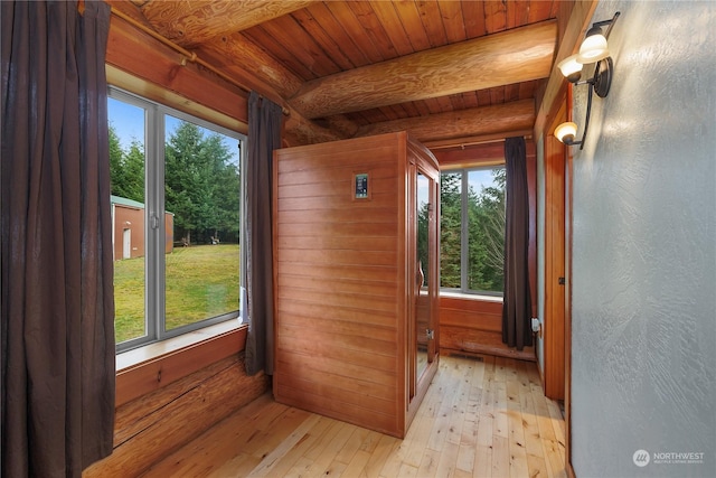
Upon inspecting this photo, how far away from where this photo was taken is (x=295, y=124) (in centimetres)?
286

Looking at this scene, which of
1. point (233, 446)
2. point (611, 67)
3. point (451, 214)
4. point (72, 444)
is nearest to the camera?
point (611, 67)

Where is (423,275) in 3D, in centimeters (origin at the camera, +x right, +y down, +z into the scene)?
(52, 29, 239)

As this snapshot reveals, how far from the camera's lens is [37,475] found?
47.8 inches

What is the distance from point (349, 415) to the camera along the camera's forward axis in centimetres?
212

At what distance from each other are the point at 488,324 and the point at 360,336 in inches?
75.2

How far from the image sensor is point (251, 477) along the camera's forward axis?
1653 millimetres

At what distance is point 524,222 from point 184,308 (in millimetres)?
3174

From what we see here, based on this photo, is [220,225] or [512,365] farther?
[512,365]

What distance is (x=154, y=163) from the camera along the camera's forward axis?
189cm

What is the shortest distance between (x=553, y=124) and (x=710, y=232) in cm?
196

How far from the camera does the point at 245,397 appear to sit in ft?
7.70

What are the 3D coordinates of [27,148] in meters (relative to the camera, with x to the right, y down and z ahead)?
(-1.30, -0.36, 1.18)

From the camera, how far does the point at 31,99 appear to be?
120cm

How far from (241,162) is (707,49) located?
2.50 m

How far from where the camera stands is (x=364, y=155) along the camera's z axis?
2.02m

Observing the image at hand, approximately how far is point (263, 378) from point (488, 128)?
3.29 meters

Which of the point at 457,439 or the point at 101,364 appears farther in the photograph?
the point at 457,439

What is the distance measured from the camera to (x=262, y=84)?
8.03 ft

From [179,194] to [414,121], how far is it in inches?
101

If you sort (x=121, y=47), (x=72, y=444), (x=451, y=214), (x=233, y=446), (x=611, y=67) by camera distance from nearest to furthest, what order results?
(x=611, y=67) → (x=72, y=444) → (x=121, y=47) → (x=233, y=446) → (x=451, y=214)

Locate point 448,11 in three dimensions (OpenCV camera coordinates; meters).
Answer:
(0.55, -1.40, 1.85)

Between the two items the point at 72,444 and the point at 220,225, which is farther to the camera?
the point at 220,225
